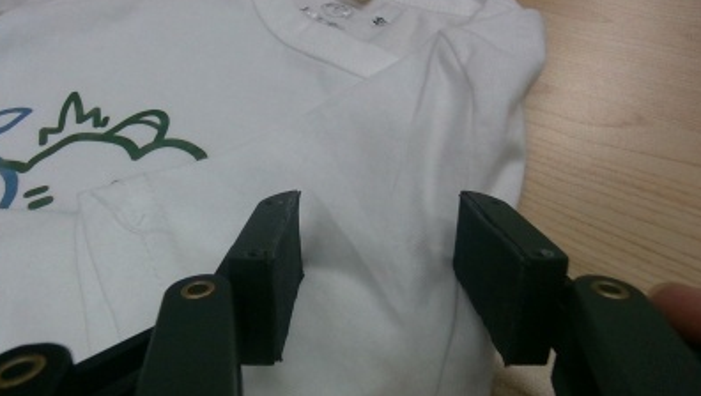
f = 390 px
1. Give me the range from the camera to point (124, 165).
118 mm
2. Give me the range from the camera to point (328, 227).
98 mm
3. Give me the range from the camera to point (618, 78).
153 mm
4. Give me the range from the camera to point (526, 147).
127 mm
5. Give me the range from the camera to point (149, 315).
87 mm
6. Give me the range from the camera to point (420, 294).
89 mm
